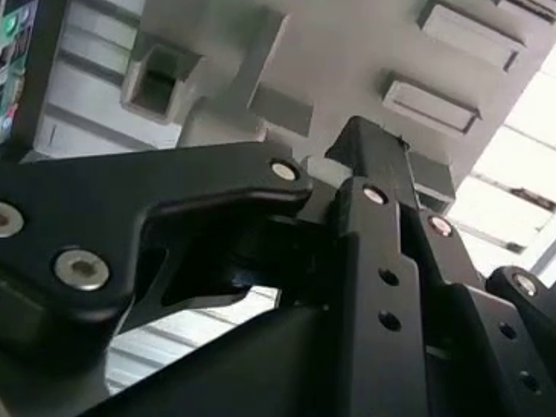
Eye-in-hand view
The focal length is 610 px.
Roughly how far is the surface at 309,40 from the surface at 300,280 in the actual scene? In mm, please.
That's roughly 245 mm.
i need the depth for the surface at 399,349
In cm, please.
It's about 8.0 cm away.
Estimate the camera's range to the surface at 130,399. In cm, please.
That's 6.8 cm.
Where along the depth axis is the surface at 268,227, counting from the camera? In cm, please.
Roughly 11.2 cm from the viewpoint.
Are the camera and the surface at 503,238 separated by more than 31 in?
No.
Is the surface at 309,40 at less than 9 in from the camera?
No.
